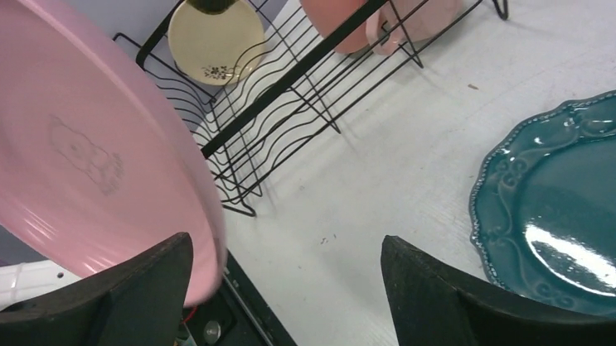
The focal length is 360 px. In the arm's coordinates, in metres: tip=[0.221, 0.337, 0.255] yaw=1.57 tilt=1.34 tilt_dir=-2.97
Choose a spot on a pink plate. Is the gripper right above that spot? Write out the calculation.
Pink plate: at (67, 159)
Where the gripper would land: (442, 304)
Offset right in the image ~ -0.119 m
Offset up in the image ~ 0.058 m
Image right, in the arm's axes = (cos(yaw), sin(yaw)) = (cos(1.57), sin(1.57)) = (0.001, 1.000)
Image up, in the arm's axes = (-sin(yaw), cos(yaw)) = (-1.000, 0.001)
Move = offset right * image right + offset up * image up = -0.119 * (0.001, 1.000) + 0.058 * (-1.000, 0.001) = (-0.058, -0.119) m
Goal = tip + move = (0.221, 0.337) + (-0.058, -0.119) = (0.163, 0.218) m
Length of the move = sqrt((-0.058)**2 + (-0.119)**2) = 0.132 m
Lined up (within 0.02 m)? 0.132 >= 0.02, so no
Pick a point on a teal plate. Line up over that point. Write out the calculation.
Teal plate: at (558, 202)
Where the gripper would land: (442, 304)
Offset right in the image ~ 0.110 m
Offset up in the image ~ 0.074 m
Image right, in the arm's axes = (cos(yaw), sin(yaw)) = (cos(1.57), sin(1.57)) = (0.001, 1.000)
Image up, in the arm's axes = (-sin(yaw), cos(yaw)) = (-1.000, 0.001)
Move = offset right * image right + offset up * image up = 0.110 * (0.001, 1.000) + 0.074 * (-1.000, 0.001) = (-0.074, 0.110) m
Goal = tip + move = (0.221, 0.337) + (-0.074, 0.110) = (0.147, 0.447) m
Length of the move = sqrt((-0.074)**2 + 0.110**2) = 0.133 m
Lined up already (within 0.02 m)? 0.133 >= 0.02, so no
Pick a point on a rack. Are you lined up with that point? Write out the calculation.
Rack: at (258, 111)
Where the gripper would land: (442, 304)
Offset right in the image ~ -0.108 m
Offset up in the image ~ 0.175 m
Image right, in the arm's axes = (cos(yaw), sin(yaw)) = (cos(1.57), sin(1.57)) = (0.001, 1.000)
Image up, in the arm's axes = (-sin(yaw), cos(yaw)) = (-1.000, 0.001)
Move = offset right * image right + offset up * image up = -0.108 * (0.001, 1.000) + 0.175 * (-1.000, 0.001) = (-0.175, -0.108) m
Goal = tip + move = (0.221, 0.337) + (-0.175, -0.108) = (0.046, 0.229) m
Length of the move = sqrt((-0.175)**2 + (-0.108)**2) = 0.206 m
Lined up (within 0.02 m)? 0.206 >= 0.02, so no
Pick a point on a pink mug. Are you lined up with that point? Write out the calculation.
Pink mug: at (426, 24)
Where the gripper would land: (442, 304)
Offset right in the image ~ 0.043 m (as if seen from straight overhead; perspective puts the point's pixel left of the landing spot)
Offset up in the image ~ 0.290 m
Image right, in the arm's axes = (cos(yaw), sin(yaw)) = (cos(1.57), sin(1.57)) = (0.001, 1.000)
Image up, in the arm's axes = (-sin(yaw), cos(yaw)) = (-1.000, 0.001)
Move = offset right * image right + offset up * image up = 0.043 * (0.001, 1.000) + 0.290 * (-1.000, 0.001) = (-0.290, 0.043) m
Goal = tip + move = (0.221, 0.337) + (-0.290, 0.043) = (-0.069, 0.380) m
Length of the move = sqrt((-0.290)**2 + 0.043**2) = 0.293 m
Lined up (within 0.02 m)? 0.293 >= 0.02, so no
